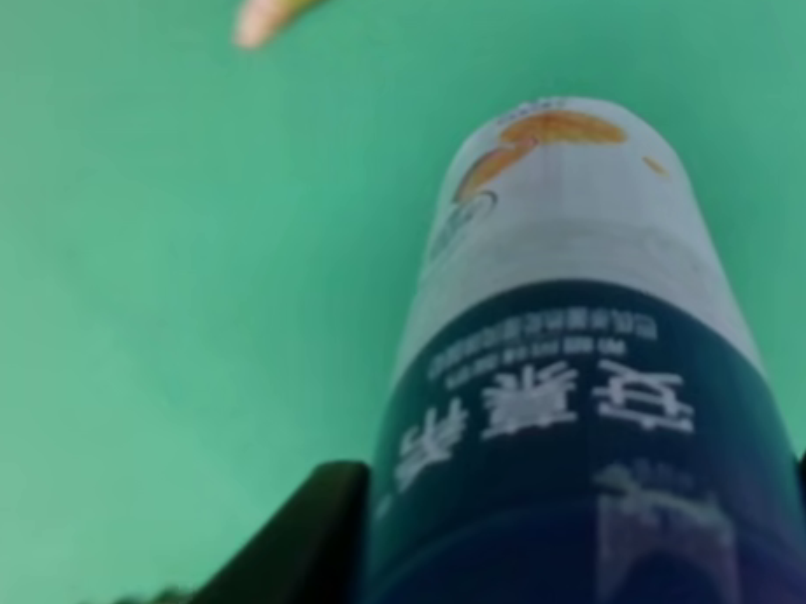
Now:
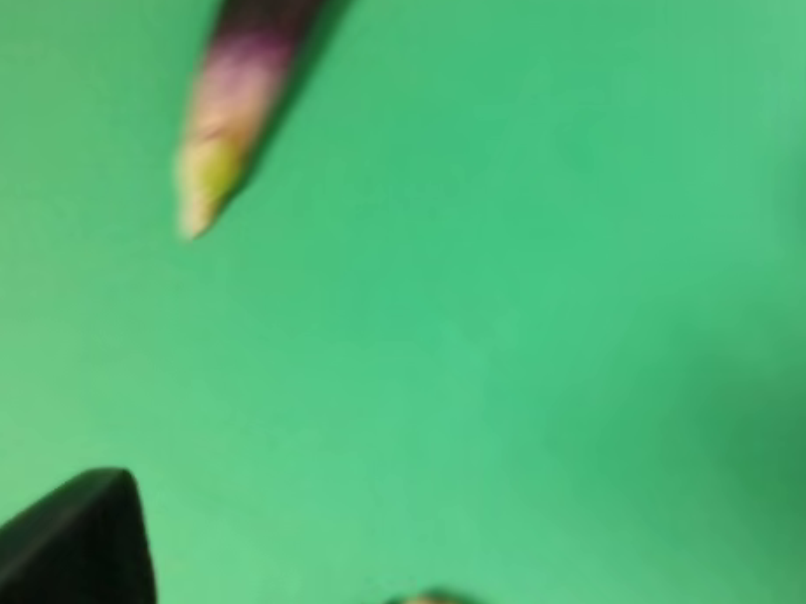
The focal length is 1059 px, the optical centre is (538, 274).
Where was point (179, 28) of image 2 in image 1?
out of view
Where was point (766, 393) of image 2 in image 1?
out of view
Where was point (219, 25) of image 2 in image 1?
out of view
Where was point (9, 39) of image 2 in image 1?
out of view
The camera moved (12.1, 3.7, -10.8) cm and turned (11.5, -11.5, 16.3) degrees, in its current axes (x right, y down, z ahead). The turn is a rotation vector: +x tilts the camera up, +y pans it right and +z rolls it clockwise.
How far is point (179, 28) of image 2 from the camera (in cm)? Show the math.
In image 1: out of view, so can't triangulate
Estimated depth ≈ 49.9 cm
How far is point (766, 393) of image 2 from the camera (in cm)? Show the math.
In image 1: out of view, so can't triangulate
Estimated depth ≈ 53.1 cm
